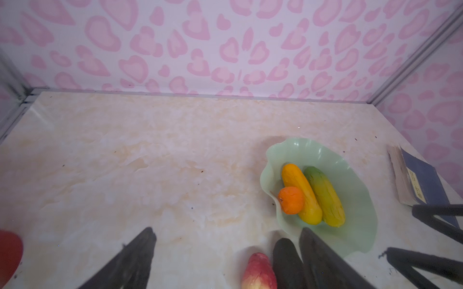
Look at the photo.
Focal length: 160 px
1. To put the pale green fruit bowl at (351, 238) at the yellow fruit at (293, 177), which way in the frame must it move? Answer with up or down.
up
2. which way sideways does the pale green fruit bowl at (351, 238) need to go in the picture to line up with the gripper?
left
3. The gripper won't move. Which way, right or left in this image, does the yellow fruit at (293, 177) have to travel to get in line with it?
left
